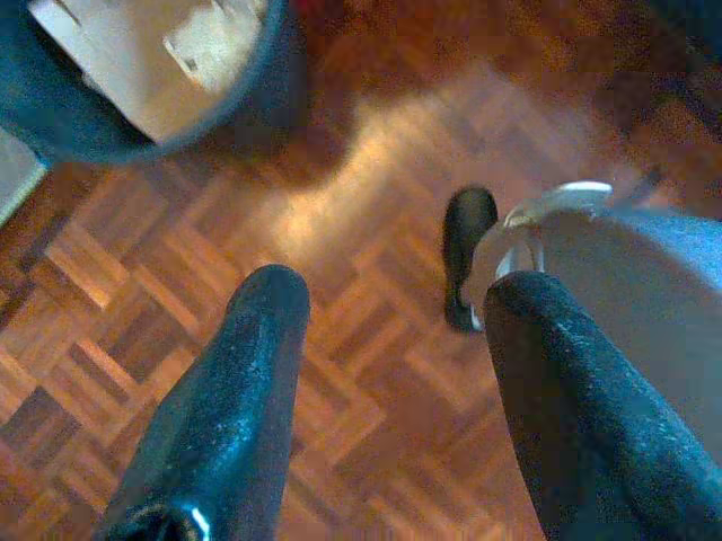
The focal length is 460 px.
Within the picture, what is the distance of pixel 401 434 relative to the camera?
658mm

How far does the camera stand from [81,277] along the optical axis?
0.70 m

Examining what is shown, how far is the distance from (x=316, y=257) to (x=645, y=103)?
480 mm

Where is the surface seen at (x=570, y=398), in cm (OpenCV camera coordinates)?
(3.0, 1.8, 6.4)

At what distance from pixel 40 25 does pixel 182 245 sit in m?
0.31

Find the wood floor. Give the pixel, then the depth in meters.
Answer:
[349,215], 0.641 meters

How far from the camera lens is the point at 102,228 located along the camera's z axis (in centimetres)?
68.7

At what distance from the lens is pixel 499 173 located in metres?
0.61

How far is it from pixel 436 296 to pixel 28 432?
0.68 m

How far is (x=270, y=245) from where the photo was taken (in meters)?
0.66

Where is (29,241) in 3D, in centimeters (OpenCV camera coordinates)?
(-51.1, -4.1, 70.2)

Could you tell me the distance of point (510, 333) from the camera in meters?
0.09

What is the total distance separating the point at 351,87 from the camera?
625 mm

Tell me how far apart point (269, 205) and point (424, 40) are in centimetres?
31.0

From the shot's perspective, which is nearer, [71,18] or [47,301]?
[71,18]

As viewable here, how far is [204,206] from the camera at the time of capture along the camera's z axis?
665 millimetres

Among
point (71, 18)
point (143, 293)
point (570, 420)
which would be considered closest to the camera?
point (570, 420)

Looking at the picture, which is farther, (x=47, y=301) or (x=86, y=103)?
(x=47, y=301)
